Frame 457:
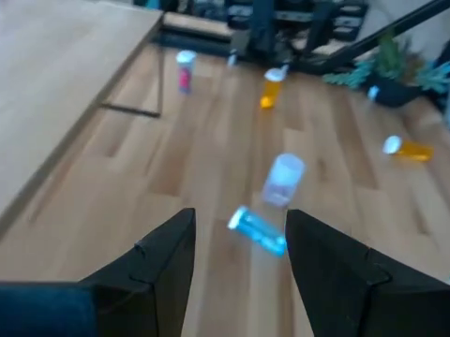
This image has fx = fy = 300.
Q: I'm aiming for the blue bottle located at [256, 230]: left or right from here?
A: Right
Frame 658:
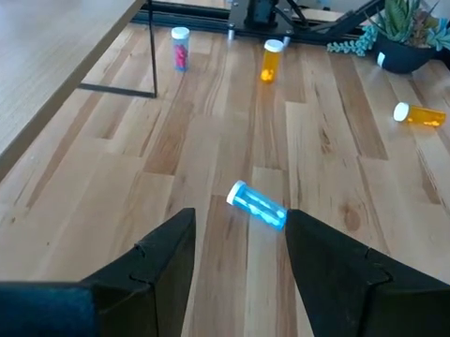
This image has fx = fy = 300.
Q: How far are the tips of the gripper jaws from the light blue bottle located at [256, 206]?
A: Approximately 20.5cm
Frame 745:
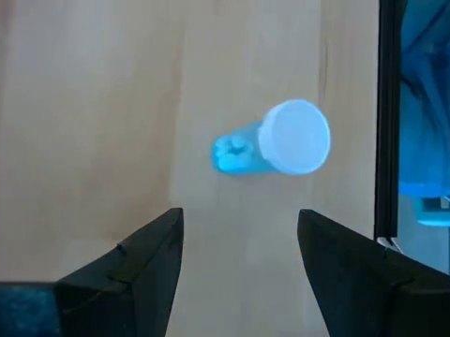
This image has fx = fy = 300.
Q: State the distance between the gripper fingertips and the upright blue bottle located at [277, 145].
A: Approximately 3.0cm
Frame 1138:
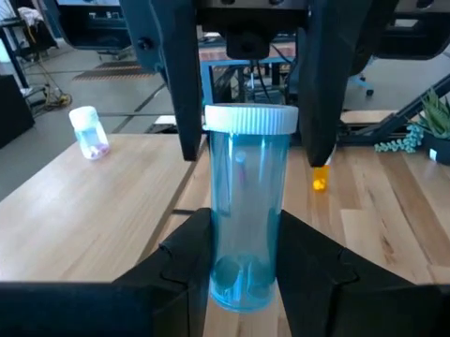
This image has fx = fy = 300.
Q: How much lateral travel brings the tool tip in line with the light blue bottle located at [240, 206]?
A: 0.4cm to the left
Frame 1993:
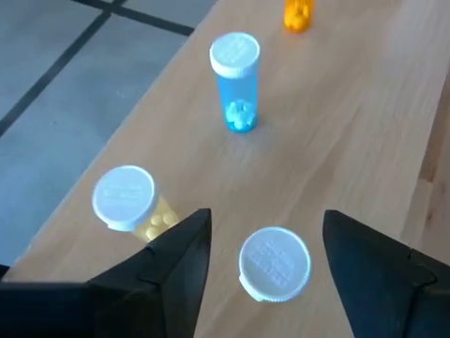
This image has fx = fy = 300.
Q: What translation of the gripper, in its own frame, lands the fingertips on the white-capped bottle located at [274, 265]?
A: 0.0cm to the right, 1.5cm down, 0.3cm back
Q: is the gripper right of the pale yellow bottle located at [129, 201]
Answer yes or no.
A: Yes
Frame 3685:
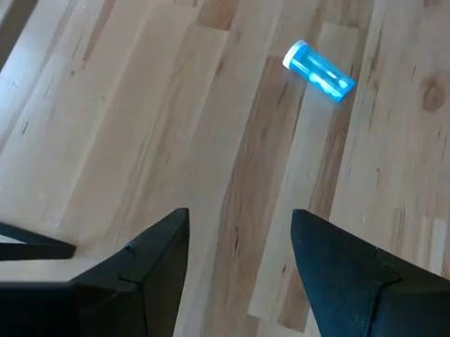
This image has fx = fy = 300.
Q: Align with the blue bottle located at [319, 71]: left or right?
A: Right
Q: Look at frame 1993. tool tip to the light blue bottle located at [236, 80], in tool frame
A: 1.5cm to the left, 4.6cm up, 7.5cm forward
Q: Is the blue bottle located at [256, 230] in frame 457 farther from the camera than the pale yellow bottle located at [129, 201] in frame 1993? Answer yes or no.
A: Yes
